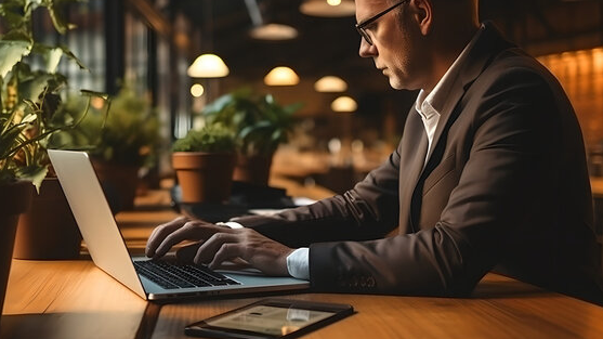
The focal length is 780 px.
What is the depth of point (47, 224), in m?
1.79
